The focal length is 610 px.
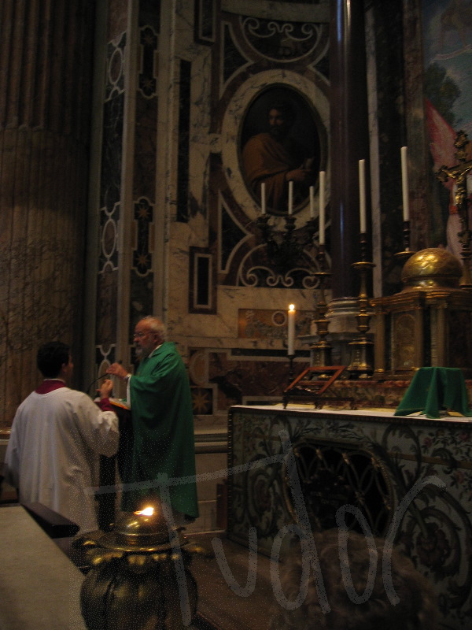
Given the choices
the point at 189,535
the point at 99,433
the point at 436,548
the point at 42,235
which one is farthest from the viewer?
the point at 42,235

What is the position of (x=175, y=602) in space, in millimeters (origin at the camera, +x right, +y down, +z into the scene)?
(-147, 701, 1490)

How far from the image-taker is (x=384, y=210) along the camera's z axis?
642 centimetres

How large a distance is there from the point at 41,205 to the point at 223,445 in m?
3.15

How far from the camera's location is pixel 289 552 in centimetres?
109

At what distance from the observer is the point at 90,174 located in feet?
23.1

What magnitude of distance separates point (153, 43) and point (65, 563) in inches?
248

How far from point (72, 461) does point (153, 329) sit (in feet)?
6.13

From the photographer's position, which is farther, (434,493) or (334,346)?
(334,346)

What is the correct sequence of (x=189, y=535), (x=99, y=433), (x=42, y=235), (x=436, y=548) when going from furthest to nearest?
(x=42, y=235), (x=189, y=535), (x=99, y=433), (x=436, y=548)

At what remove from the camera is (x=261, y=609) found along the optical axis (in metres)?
3.59

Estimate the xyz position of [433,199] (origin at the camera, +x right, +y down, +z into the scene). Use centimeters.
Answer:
(196, -114, 605)

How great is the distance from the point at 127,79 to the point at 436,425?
16.8ft

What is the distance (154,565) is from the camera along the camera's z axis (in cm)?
145

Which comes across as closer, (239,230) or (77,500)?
(77,500)

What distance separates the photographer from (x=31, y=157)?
6445 millimetres

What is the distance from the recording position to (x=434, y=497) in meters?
2.96

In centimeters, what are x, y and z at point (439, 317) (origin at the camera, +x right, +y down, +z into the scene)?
(134, 2, 403)

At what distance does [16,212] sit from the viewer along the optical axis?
6.33 metres

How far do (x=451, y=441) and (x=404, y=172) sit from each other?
2121 millimetres

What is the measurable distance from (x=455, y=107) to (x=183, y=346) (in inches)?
142

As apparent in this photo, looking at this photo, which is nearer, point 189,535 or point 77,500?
point 77,500

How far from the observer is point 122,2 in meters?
6.78
